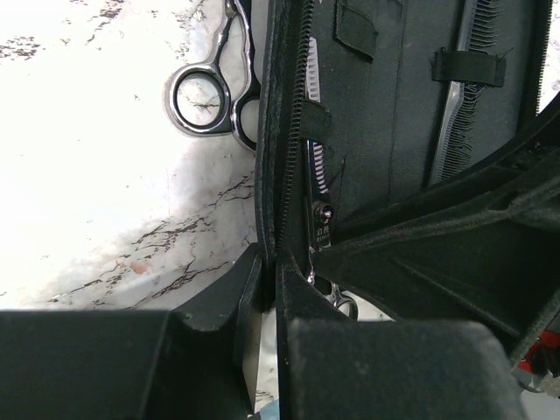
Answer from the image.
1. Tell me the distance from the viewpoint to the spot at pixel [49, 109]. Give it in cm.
11.2 centimetres.
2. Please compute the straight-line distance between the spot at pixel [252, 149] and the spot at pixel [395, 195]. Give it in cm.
8.9 centimetres.
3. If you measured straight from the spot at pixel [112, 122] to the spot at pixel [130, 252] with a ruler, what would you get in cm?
4.9 centimetres.
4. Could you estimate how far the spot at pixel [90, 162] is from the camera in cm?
12.0 centimetres.
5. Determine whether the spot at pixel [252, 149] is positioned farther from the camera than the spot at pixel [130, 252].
Yes.
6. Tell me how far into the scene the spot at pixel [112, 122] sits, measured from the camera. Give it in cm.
12.3 centimetres.
